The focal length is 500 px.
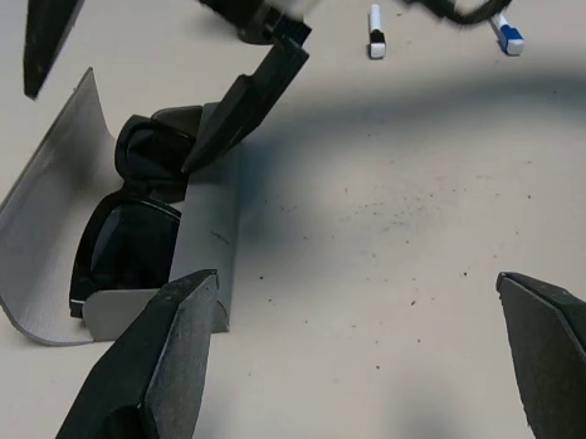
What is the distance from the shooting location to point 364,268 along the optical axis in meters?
0.219

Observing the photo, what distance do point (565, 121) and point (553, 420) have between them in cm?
25.6

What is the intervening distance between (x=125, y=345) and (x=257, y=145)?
0.227 meters

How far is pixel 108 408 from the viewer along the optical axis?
0.075 metres

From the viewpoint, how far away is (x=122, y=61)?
16.58 inches

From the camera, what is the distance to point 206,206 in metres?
0.228

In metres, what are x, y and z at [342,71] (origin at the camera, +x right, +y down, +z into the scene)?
(0.038, -0.112, 0.374)

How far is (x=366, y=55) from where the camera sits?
15.35 inches

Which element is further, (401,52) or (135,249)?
(401,52)

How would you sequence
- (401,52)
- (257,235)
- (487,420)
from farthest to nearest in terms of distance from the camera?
(401,52) → (257,235) → (487,420)

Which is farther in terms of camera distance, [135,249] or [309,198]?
[309,198]

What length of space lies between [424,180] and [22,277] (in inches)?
7.71

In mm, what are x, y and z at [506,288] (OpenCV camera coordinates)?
(50, 16, 112)

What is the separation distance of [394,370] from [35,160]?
0.175 metres

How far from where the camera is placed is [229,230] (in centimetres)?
22.5

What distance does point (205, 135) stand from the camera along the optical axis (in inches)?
9.35

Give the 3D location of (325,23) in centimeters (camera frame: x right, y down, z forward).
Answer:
(2.9, -17.7, 45.0)

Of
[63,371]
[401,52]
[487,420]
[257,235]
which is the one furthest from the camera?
[401,52]

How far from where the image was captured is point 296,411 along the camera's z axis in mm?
170

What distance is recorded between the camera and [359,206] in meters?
0.251

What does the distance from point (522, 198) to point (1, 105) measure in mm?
365

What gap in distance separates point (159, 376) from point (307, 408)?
100mm
